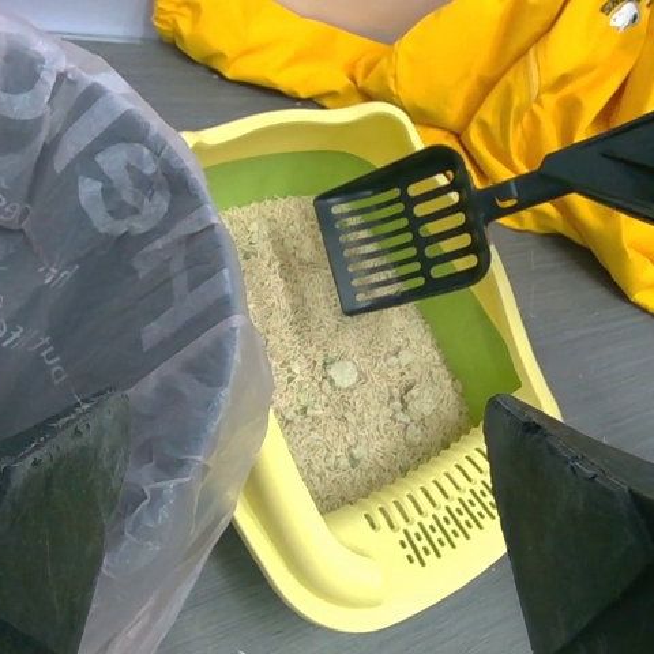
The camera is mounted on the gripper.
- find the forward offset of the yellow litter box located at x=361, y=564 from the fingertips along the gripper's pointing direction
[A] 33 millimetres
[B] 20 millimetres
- [A]
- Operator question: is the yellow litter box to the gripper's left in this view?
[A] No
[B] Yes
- [A]
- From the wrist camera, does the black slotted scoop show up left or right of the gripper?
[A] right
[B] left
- [A]
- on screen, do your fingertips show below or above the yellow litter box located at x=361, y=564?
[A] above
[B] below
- [A]
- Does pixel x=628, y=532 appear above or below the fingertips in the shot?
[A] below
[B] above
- [A]
